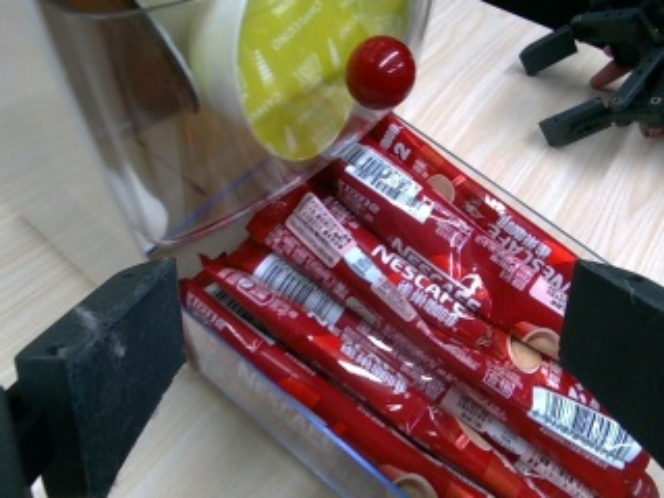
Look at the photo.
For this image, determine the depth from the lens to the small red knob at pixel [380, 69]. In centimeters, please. 10.8cm
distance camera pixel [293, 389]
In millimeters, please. 135mm
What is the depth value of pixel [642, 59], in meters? 0.288m
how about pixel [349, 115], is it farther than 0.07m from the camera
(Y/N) Y
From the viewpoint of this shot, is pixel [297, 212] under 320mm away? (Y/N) Y
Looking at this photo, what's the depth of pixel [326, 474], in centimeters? 16.1cm
